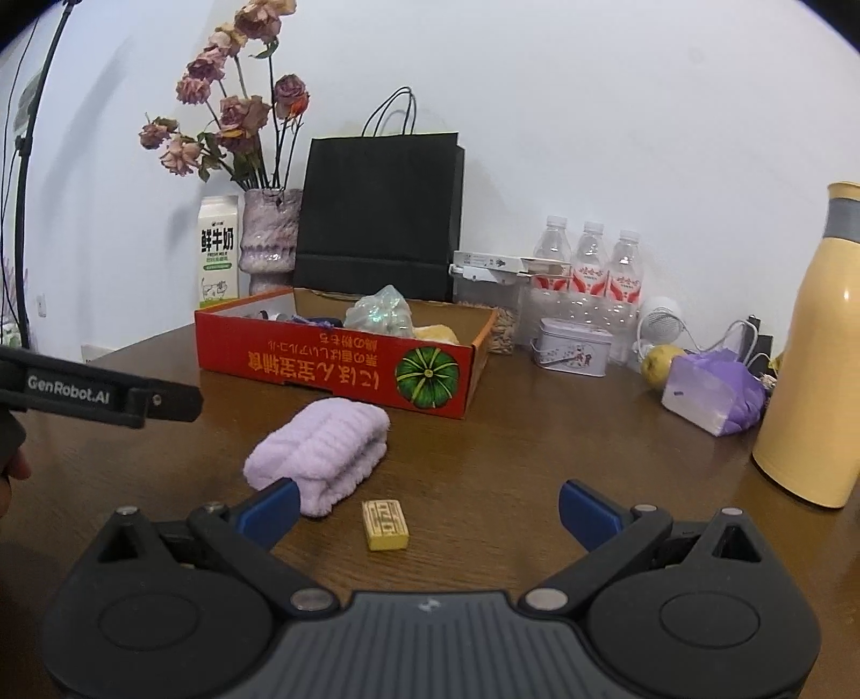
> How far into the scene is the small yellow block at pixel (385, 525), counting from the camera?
202 millimeters
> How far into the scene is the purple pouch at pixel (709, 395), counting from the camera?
374 millimeters
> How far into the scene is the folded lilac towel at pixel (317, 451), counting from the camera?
218 millimeters
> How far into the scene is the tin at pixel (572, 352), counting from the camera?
525 millimeters
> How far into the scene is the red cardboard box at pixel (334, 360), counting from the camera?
369 millimeters
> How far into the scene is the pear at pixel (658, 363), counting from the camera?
466 millimeters
